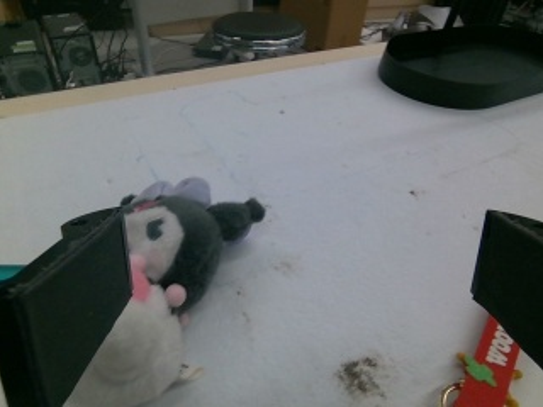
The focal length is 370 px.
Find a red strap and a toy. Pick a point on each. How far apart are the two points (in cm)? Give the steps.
Red strap: at (491, 367), depth ≈ 16.8 cm
Toy: at (180, 228), depth ≈ 16.9 cm
Offset across the image ≈ 15.7 cm
Depth offset = 16.9 - 16.8 = 0.1 cm
Straight-line distance = √(offset across the image² + depth offset²) = √(15.7² + 0.1²) = 15.7 cm
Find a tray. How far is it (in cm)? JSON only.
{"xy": [475, 66], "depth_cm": 50.0}
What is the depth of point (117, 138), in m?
0.32
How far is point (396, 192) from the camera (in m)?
0.28
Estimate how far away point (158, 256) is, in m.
0.16
